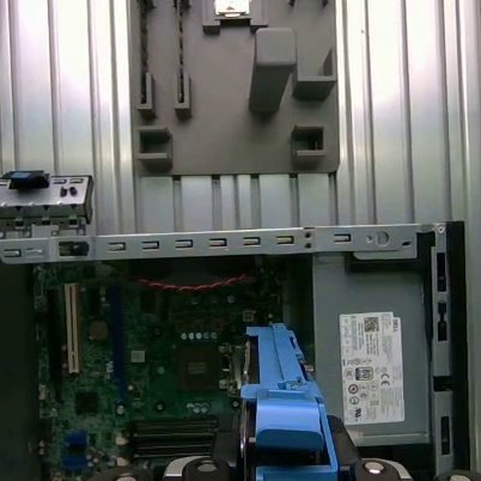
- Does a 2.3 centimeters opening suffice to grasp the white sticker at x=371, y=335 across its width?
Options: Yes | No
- No
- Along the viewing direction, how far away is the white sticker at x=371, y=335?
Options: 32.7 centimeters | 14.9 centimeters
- 32.7 centimeters
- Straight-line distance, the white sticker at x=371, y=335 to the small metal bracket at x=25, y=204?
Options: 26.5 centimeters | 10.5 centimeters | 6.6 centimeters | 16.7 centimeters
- 26.5 centimeters
